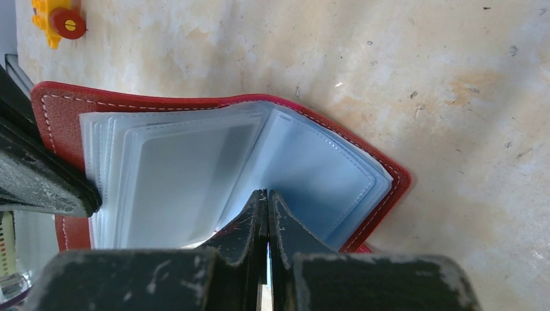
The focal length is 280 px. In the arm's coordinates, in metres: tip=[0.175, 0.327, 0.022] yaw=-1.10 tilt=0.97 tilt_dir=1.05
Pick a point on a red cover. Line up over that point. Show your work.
Red cover: pixel (61, 100)
Where the gripper would land: (278, 192)
Error right in the picture ≈ -0.017 m
Error up in the picture ≈ 0.044 m
Picture right, in the arm's axes = (cos(yaw), sin(yaw)) = (cos(-1.10), sin(-1.10)) = (0.454, -0.891)
Picture up, in the arm's axes = (-sin(yaw), cos(yaw)) = (0.891, 0.454)
Move = error right × picture right + error up × picture up = -0.017 × (0.454, -0.891) + 0.044 × (0.891, 0.454) = (0.031, 0.035) m
New position = tip + move = (0.175, 0.327) + (0.031, 0.035) = (0.206, 0.362) m
Distance to move = √(0.031² + 0.035²) = 0.047 m
Already lined up (within 0.02 m)? 0.047 ≥ 0.02, so no
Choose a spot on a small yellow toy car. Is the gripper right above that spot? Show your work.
Small yellow toy car: pixel (61, 24)
Where the gripper would land: (278, 192)
Error right in the picture ≈ -0.243 m
Error up in the picture ≈ 0.134 m
Picture right, in the arm's axes = (cos(yaw), sin(yaw)) = (cos(-1.10), sin(-1.10)) = (0.454, -0.891)
Picture up, in the arm's axes = (-sin(yaw), cos(yaw)) = (0.891, 0.454)
Move = error right × picture right + error up × picture up = -0.243 × (0.454, -0.891) + 0.134 × (0.891, 0.454) = (0.009, 0.277) m
New position = tip + move = (0.175, 0.327) + (0.009, 0.277) = (0.184, 0.604) m
Distance to move = √(0.009² + 0.277²) = 0.277 m
Lined up (within 0.02 m)? 0.277 ≥ 0.02, so no
